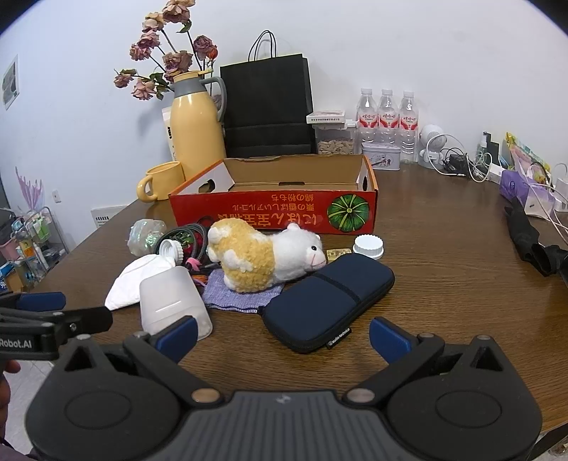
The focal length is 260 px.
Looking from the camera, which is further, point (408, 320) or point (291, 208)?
point (291, 208)

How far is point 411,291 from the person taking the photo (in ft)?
0.896

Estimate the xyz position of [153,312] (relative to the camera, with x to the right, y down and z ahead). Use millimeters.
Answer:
(-123, 53, 221)

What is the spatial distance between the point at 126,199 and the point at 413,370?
1.329 meters

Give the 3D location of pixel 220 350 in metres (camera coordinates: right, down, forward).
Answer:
(-0.061, 0.089, 0.233)

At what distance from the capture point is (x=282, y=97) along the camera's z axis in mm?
625

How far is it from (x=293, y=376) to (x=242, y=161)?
500 millimetres

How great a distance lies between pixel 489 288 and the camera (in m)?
0.255

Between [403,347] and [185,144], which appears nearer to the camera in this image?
[403,347]

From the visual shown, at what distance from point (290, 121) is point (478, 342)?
0.711m

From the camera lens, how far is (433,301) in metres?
0.255

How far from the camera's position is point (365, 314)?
25.1 centimetres

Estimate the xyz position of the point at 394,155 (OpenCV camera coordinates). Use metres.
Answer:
(0.293, -0.270, 0.628)

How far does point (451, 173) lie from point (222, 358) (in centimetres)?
75.5

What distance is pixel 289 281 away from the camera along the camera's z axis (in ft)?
1.001

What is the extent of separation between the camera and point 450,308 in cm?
24.3

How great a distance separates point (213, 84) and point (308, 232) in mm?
704

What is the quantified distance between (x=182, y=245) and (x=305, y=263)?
0.172 metres

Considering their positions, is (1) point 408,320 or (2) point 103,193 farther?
(2) point 103,193

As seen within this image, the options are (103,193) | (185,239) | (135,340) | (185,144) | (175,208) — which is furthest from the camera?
(103,193)

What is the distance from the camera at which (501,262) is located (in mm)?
291

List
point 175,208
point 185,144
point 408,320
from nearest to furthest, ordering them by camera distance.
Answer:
point 408,320
point 175,208
point 185,144

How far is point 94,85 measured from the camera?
764 millimetres
